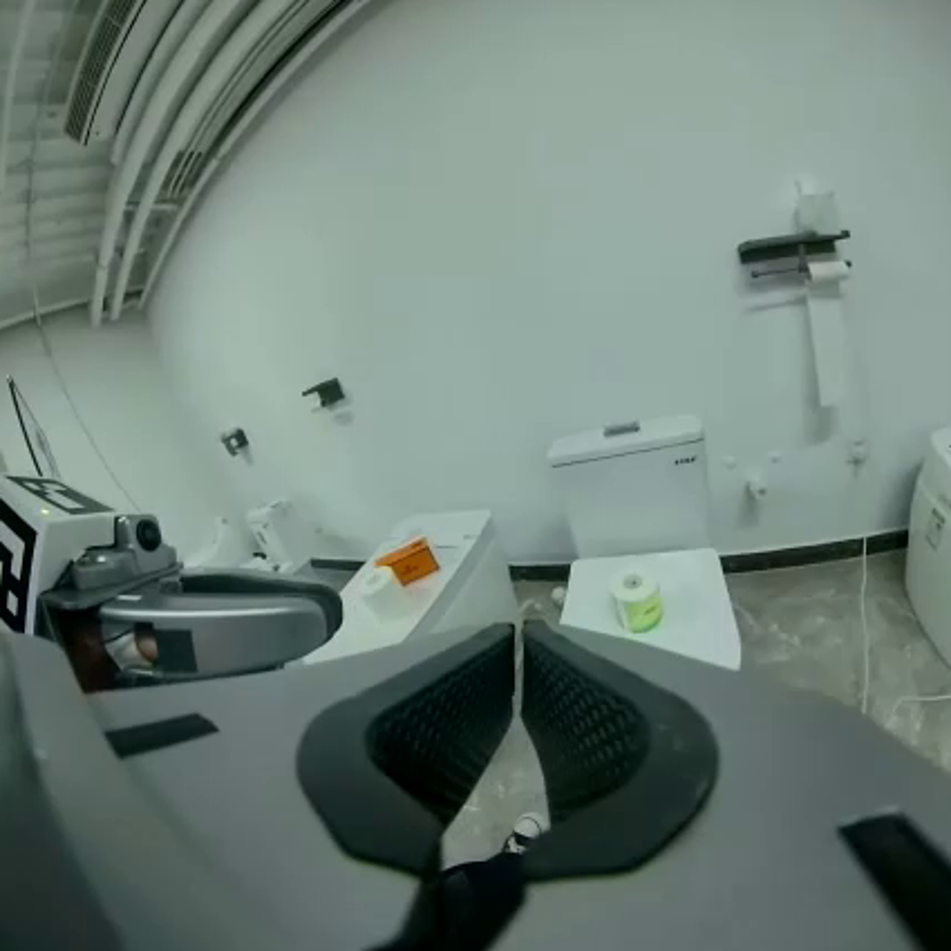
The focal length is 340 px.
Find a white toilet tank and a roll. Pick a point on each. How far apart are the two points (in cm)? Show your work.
White toilet tank: pixel (634, 488), depth ≈ 77.5 cm
Roll: pixel (634, 591), depth ≈ 59.7 cm
Offset across the image ≈ 18.8 cm
Depth offset = 77.5 − 59.7 = 17.8 cm
Distance = √(offset across the image² + depth offset²) = √(18.8² + 17.8²) = 25.9 cm
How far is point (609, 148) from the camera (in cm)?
74.6
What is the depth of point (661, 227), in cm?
80.0
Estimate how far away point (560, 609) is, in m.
1.284
